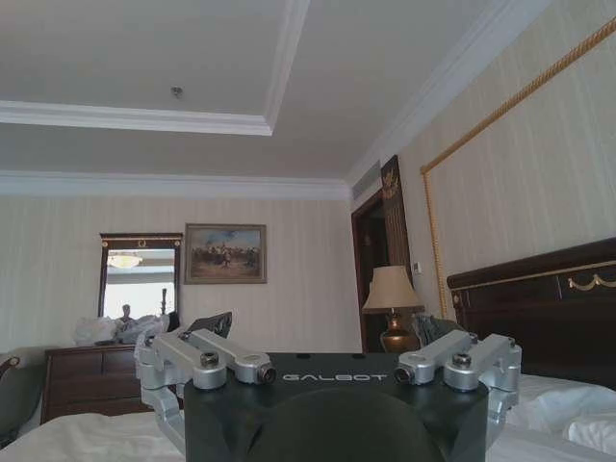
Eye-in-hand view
1. distance camera the spot at (353, 85)
~2.53 m
2. distance camera the spot at (44, 233)
~3.48 m
3. distance camera the spot at (34, 292)
~3.34 m
4. distance camera the spot at (375, 296)
~2.62 m
5. distance camera the spot at (473, 81)
~2.17 m
6. distance camera the spot at (111, 138)
~3.01 m
7. I want to know how far the spot at (460, 149) is from the camera.
~2.29 m
